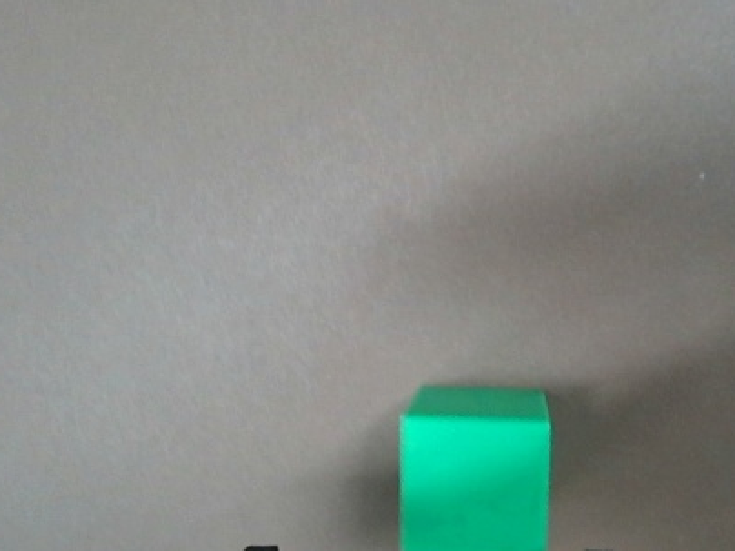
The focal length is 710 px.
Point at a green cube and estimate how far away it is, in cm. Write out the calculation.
Position in the image: (475, 444)
Opposite edges: (401, 473), (548, 473)
Apparent span = 548 − 401 = 147 px
Actual span ≈ 3.5 cm
Distance = focal length × actual span / apparent span = 710 × 3.5 / 147 = 16.9 cm
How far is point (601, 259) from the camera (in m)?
0.194
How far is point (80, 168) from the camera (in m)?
0.199
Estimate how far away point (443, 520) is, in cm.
16.9
